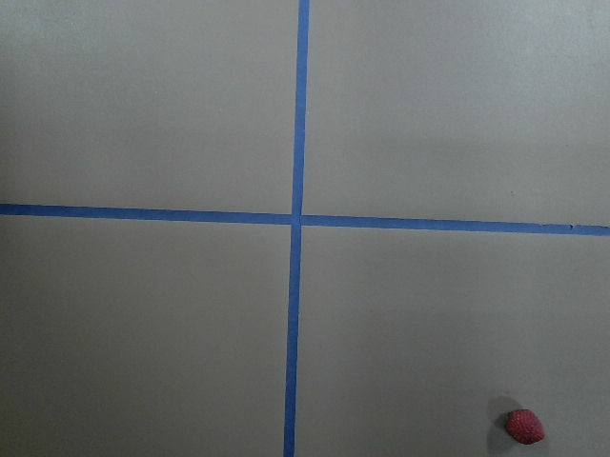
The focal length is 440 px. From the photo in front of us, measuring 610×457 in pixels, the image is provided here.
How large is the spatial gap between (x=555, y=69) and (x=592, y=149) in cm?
8.5

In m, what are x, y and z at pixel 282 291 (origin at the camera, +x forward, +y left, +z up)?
(0.414, 0.021, -0.057)

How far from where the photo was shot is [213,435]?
1.341ft

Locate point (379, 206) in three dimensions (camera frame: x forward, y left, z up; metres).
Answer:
(0.418, -0.070, 0.024)

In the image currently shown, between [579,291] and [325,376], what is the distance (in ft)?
0.847

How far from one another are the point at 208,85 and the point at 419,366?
330mm

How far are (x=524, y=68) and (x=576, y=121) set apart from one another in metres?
0.072

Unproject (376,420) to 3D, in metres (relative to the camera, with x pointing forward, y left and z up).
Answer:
(0.416, -0.067, -0.178)

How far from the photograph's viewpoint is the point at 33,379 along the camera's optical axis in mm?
403

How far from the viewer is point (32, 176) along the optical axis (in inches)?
15.98

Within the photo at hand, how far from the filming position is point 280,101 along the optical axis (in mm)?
416

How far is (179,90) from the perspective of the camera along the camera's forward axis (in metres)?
0.413

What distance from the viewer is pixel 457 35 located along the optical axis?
16.68 inches

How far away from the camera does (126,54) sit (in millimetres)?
411

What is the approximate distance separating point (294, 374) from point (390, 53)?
0.315 meters

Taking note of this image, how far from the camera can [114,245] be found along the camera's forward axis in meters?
0.408

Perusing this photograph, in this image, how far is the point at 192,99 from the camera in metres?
0.413

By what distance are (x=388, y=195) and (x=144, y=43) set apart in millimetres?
268
